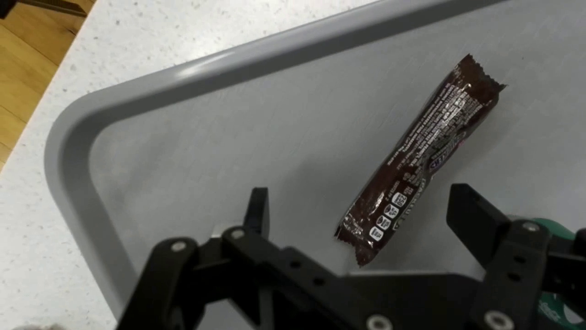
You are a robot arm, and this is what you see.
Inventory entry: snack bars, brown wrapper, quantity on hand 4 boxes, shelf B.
Which lies at the greater depth: pixel (x=385, y=67) or pixel (x=2, y=78)? Format: JSON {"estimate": "pixel (x=2, y=78)"}
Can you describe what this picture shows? A black gripper is held over a gray tray on a speckled white surface, with a bar in a shiny brown wrapper lying in the tray and a partly hidden green object at the right edge.
Please tell me the depth of the smooth gray tray located at (x=206, y=138) as seen from the camera. (Unit: cm) Round it. Format: JSON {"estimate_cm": 22}
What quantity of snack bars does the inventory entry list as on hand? The entry lists 4 boxes on hand.
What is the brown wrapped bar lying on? A gray tray
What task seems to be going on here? The gripper seems to be reaching to pick up the wrapped bar.
